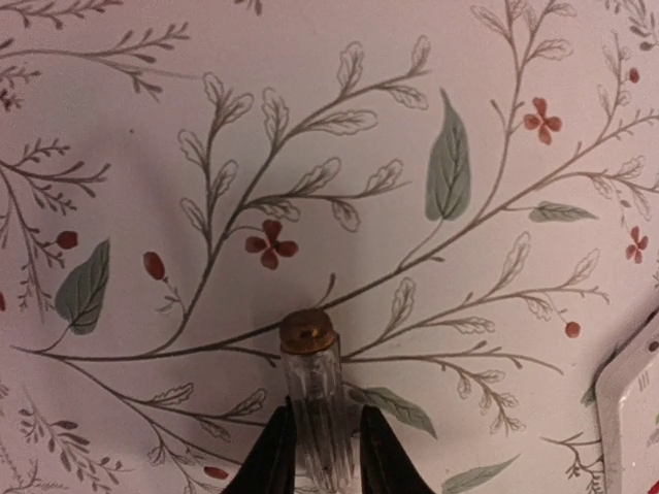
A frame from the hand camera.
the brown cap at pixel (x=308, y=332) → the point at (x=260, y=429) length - 3.7 centimeters
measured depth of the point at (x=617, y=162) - 9.1 centimeters
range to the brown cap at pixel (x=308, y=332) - 8.8 centimeters
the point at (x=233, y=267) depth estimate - 8.8 centimeters
